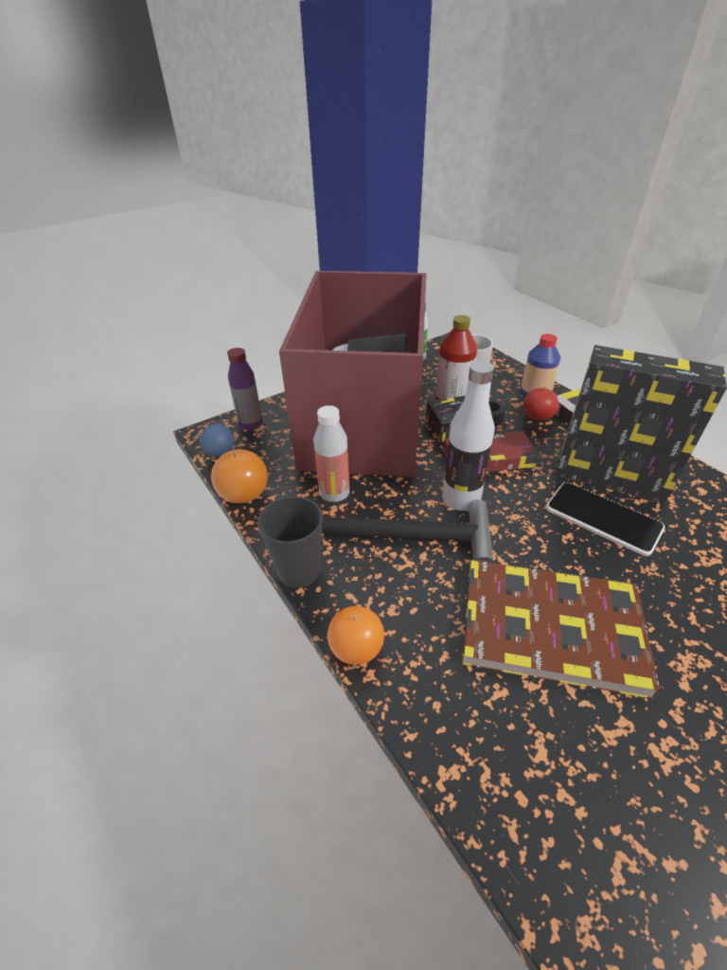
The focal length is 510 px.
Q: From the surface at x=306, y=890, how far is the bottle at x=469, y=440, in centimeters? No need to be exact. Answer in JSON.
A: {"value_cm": 90}
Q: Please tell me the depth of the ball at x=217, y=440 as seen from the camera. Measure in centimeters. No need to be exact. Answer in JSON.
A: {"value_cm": 86}
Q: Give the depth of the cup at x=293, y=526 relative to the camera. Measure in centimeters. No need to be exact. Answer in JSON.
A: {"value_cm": 69}
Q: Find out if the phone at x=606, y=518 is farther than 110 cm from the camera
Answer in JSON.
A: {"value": false}
